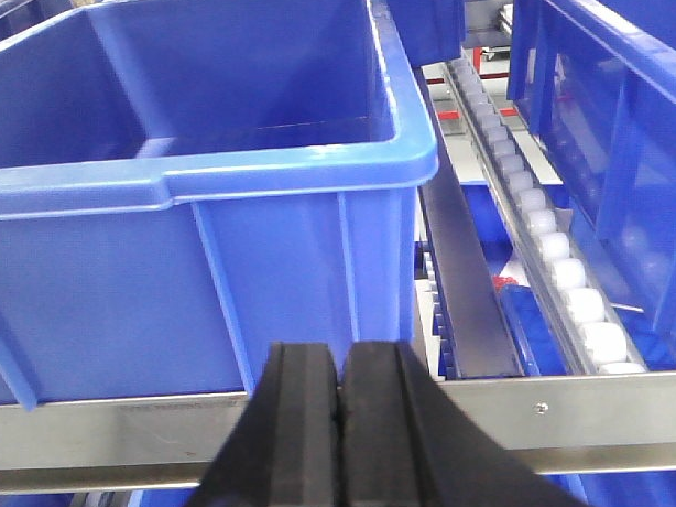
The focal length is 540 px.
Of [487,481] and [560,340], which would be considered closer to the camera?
[487,481]

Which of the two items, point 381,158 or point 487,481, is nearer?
point 487,481

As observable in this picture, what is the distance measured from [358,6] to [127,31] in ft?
0.890

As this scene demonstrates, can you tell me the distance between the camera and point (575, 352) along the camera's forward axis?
39.0cm

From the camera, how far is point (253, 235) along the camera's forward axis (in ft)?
0.855

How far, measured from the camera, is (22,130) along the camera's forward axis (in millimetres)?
483

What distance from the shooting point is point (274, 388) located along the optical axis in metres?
0.097

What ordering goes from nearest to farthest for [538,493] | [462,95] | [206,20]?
[538,493]
[206,20]
[462,95]

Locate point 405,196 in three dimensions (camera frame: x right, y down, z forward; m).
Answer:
(0.031, -0.026, 0.252)

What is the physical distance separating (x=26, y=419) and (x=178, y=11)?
0.473 meters

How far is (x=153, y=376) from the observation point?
1.066 feet

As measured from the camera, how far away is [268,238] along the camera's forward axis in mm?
262

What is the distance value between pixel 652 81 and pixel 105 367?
0.354 metres

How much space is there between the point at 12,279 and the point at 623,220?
15.46 inches

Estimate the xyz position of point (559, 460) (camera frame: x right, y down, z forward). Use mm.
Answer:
(138, 128, 351)

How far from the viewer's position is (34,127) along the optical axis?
1.641 ft

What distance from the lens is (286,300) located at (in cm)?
28.9

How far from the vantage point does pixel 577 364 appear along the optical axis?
1.265 feet

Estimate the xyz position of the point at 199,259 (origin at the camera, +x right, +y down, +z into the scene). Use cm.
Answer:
(-6.7, 0.3, 26.8)

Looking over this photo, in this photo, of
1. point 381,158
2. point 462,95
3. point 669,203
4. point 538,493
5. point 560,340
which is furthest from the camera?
point 462,95

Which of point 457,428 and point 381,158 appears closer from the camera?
point 457,428

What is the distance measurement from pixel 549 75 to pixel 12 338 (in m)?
0.491

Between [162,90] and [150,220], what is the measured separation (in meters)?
0.481
